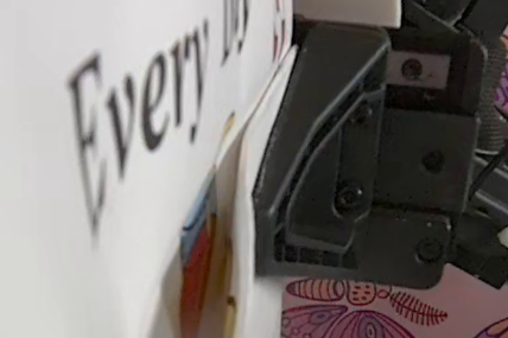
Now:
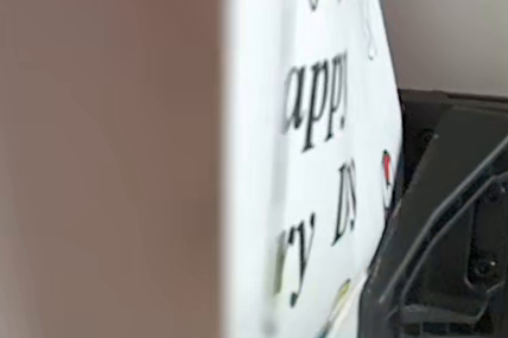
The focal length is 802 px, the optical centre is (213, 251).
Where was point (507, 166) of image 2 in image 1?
moved
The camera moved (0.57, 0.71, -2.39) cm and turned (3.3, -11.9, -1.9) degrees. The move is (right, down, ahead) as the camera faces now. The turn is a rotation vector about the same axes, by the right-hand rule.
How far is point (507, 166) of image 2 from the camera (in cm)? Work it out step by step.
Match in image 1: it moved, so can't triangulate
Estimated depth ≈ 20.8 cm
